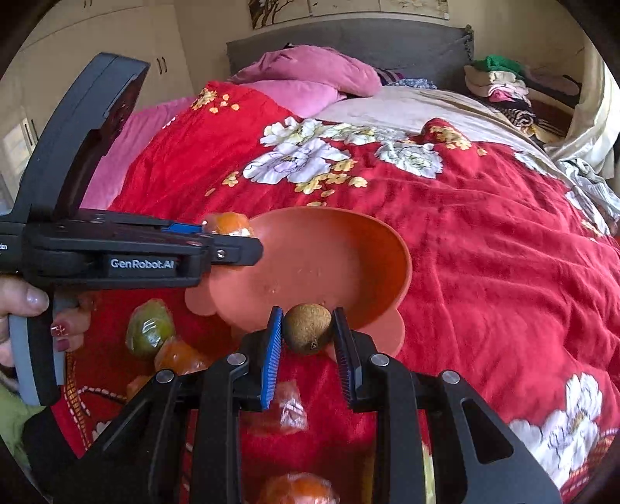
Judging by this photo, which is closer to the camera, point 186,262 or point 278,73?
point 186,262

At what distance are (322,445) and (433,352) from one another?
0.087m

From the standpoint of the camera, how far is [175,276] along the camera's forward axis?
0.086m

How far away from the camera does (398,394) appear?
5.6cm

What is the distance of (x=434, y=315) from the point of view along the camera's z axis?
0.466ft

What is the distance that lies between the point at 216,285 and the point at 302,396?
4.09 inches

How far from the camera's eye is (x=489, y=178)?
25.6cm

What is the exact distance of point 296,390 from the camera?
4.73 inches

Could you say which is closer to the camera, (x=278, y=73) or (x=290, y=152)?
(x=290, y=152)

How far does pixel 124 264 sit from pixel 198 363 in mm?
87

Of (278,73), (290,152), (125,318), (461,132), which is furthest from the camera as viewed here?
(278,73)

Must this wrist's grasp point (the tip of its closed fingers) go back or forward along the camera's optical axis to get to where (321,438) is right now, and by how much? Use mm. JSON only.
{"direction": "back", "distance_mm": 22}

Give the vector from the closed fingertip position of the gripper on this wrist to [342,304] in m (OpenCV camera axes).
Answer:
(0.024, -0.002, 0.039)

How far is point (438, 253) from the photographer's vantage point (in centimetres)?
17.9

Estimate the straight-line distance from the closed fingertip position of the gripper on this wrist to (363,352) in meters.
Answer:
0.052

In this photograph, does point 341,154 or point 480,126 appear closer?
point 341,154

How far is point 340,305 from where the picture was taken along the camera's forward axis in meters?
0.167

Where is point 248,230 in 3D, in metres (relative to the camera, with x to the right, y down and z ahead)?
(-0.040, -0.017, 0.158)

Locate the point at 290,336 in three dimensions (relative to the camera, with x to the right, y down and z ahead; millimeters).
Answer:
(-8, 37, 106)

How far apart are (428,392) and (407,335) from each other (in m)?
0.080

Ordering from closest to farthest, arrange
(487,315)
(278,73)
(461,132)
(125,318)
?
(487,315)
(125,318)
(461,132)
(278,73)

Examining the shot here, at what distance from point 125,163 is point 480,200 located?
1.801 ft

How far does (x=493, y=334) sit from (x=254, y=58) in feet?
7.849

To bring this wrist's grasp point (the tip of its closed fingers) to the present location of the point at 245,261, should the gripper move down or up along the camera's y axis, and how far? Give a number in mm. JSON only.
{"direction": "up", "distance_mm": 33}

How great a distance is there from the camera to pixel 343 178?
28.0 centimetres

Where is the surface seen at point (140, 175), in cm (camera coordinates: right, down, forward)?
(-29.1, -14.0, 32.2)

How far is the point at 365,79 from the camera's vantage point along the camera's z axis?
768 millimetres
